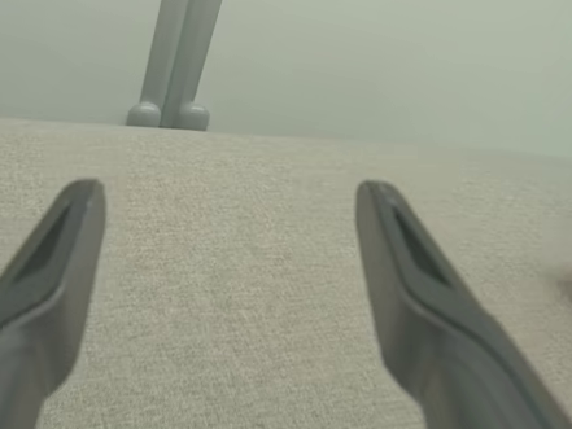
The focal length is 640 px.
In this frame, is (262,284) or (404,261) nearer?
(404,261)

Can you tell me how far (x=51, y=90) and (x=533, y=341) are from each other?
539 mm

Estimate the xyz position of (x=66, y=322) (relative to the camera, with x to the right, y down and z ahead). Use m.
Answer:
(-0.028, 0.014, 0.080)

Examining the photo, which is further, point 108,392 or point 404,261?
point 108,392

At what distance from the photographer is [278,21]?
0.740m

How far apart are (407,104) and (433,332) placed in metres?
0.858

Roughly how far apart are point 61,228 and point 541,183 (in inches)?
20.89

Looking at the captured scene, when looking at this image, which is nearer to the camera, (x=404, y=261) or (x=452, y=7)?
(x=404, y=261)

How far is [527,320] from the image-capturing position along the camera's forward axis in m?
0.364

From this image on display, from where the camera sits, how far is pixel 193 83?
0.745m

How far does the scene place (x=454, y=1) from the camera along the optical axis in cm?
83.2

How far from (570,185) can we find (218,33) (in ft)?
1.309

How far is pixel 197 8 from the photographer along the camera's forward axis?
27.06 inches

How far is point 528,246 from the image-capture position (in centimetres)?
43.7

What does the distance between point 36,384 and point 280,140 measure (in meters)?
0.403

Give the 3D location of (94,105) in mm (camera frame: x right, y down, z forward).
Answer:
(-220, -126, 701)

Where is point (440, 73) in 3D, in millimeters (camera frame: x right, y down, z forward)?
(213, -199, 897)

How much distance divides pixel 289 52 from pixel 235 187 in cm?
43.3

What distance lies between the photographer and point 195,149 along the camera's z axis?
0.419 meters

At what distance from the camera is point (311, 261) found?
1.115 feet

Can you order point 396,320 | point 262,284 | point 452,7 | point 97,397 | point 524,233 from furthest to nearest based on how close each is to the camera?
point 452,7 → point 524,233 → point 262,284 → point 97,397 → point 396,320

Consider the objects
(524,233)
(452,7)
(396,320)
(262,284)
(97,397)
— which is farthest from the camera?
(452,7)

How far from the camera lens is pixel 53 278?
7.9cm
